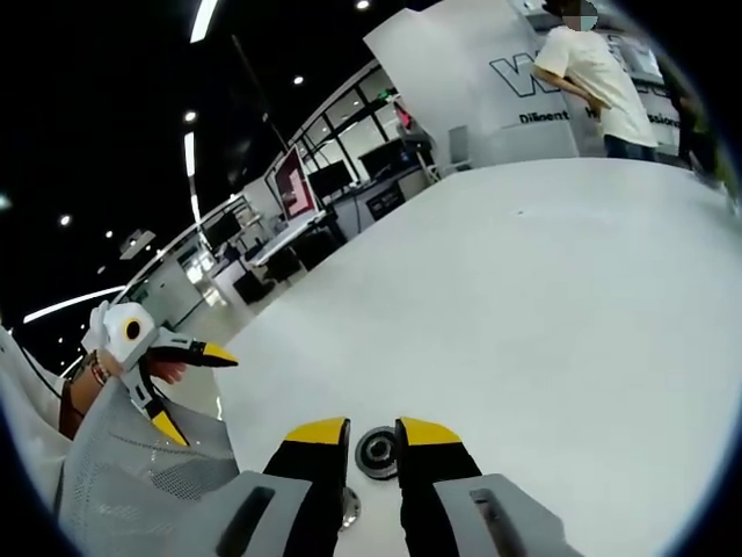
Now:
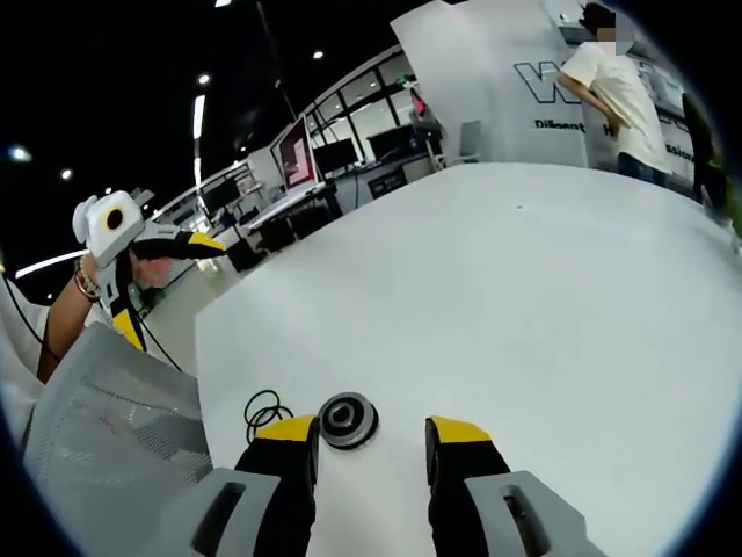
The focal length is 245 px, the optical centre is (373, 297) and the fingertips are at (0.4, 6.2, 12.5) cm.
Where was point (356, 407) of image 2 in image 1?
[392, 441]
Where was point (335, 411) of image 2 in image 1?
[372, 445]
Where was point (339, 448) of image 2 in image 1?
[378, 479]
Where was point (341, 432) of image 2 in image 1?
[379, 465]
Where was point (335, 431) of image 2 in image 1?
[374, 464]
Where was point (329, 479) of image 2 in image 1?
[372, 509]
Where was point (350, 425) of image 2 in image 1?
[388, 458]
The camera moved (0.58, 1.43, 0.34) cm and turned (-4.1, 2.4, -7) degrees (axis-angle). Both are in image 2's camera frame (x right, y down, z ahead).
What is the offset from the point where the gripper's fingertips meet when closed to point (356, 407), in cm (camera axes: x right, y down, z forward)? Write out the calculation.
Match in image 1: (392, 441)
Lens distortion: too large to triangulate
Estimated depth ≈ 15.6 cm
Right of the camera ≈ -1.1 cm
Down from the camera ≈ 7.5 cm
Offset = (right, down, depth) − fingertips = (-1.1, 7.5, 15.6) − (0.4, 6.2, 12.5) = (-1.5, 1.3, 3.1) cm
Between the fingers? no
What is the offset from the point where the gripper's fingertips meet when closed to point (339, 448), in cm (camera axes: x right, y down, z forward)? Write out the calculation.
Match in image 1: (378, 479)
Lens distortion: too large to triangulate
Estimated depth ≈ 14.5 cm
Right of the camera ≈ -2.3 cm
Down from the camera ≈ 10.4 cm
Offset = (right, down, depth) − fingertips = (-2.3, 10.4, 14.5) − (0.4, 6.2, 12.5) = (-2.7, 4.2, 2.0) cm
Between the fingers? no
